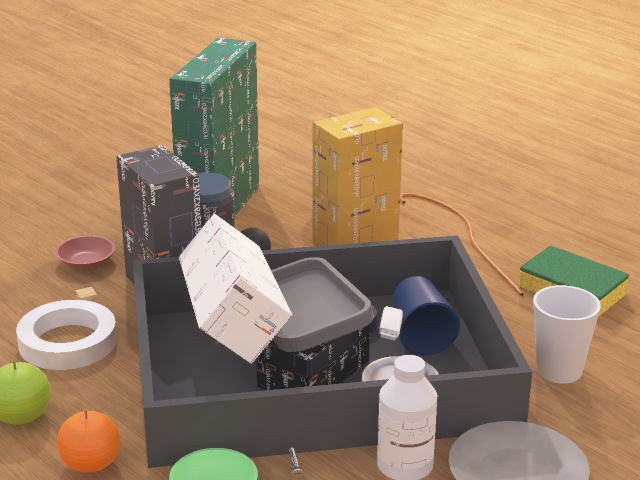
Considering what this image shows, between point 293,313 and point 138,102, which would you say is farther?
point 138,102

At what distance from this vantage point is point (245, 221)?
1765mm

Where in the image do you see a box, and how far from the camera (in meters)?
[356, 178], 1.622 meters

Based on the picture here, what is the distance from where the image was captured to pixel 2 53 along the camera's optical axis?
7.683ft

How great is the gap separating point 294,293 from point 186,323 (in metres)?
0.15

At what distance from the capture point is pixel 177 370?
1441 mm

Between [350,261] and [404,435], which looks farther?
[350,261]

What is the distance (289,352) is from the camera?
4.458ft

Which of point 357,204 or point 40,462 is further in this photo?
point 357,204

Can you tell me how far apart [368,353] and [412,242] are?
0.17 m

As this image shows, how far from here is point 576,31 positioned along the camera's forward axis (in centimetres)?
246.2

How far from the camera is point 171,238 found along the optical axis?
4.997 feet

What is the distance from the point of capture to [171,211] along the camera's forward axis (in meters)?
1.51

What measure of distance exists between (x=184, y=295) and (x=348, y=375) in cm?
24.1

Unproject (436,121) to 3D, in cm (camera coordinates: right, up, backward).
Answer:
(19.0, 19.3, -207.4)

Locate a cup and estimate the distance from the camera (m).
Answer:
[563,335], 1.387 m

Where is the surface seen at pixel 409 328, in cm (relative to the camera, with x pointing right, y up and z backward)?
(10.5, -10.4, -149.8)

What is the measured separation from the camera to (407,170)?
75.25 inches

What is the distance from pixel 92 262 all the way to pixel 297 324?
35.4cm
